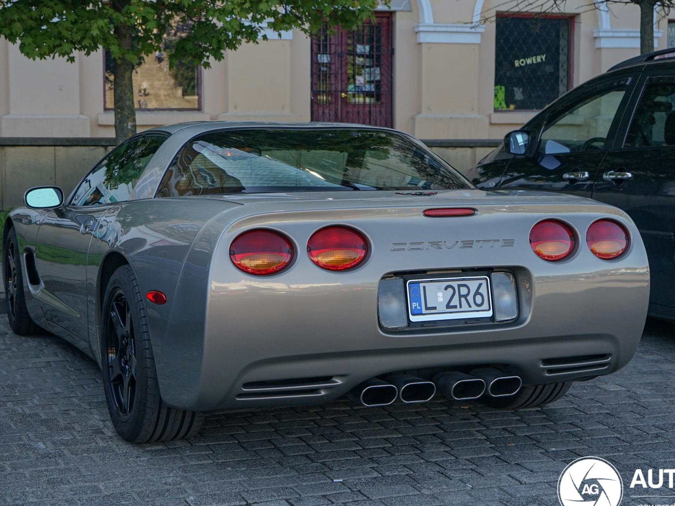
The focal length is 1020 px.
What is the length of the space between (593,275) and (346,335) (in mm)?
1024

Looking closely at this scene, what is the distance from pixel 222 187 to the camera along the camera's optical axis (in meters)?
4.31

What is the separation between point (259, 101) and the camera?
1611 cm

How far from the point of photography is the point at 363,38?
17238mm

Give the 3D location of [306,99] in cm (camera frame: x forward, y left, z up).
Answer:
(1664, 51, 249)

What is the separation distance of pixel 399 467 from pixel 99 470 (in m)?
1.14

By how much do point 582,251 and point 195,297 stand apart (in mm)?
1487

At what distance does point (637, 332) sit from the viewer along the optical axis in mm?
4066

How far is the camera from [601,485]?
3.73 meters

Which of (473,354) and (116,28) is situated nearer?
(473,354)

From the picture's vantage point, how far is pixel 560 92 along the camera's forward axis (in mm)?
18186

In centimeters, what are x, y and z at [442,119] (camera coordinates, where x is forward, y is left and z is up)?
(1699, -175, 222)

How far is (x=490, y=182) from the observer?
7322 millimetres

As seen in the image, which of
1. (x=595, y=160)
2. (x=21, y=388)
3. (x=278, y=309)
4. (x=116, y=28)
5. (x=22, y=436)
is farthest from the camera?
(x=116, y=28)

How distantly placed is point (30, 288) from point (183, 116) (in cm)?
1026

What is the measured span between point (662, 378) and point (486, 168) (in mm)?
2456

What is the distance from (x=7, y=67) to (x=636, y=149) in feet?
37.4

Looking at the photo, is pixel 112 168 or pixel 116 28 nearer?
pixel 112 168

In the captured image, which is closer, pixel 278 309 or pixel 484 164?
pixel 278 309

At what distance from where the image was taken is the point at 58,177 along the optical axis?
12268 millimetres

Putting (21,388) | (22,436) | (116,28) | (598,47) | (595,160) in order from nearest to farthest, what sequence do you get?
(22,436)
(21,388)
(595,160)
(116,28)
(598,47)

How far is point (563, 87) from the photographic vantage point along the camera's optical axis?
18.3m

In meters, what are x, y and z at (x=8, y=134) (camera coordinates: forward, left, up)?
(15.16, 4.89, 1.77)
